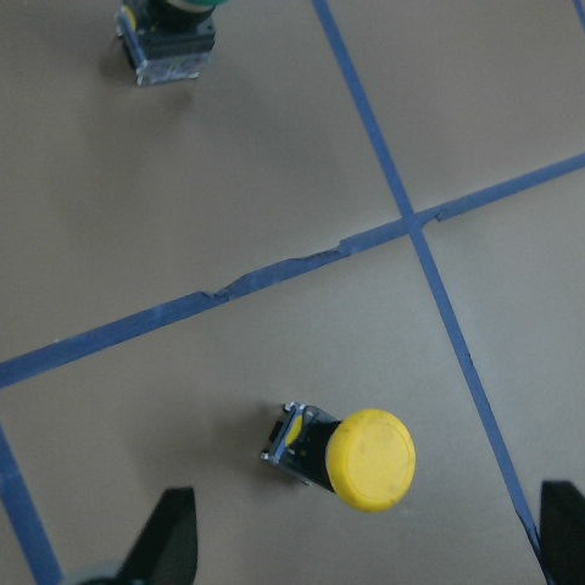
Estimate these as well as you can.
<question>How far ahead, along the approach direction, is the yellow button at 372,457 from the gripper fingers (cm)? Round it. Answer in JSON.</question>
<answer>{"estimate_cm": 4}</answer>
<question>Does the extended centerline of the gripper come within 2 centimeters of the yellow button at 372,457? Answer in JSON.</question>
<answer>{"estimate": true}</answer>
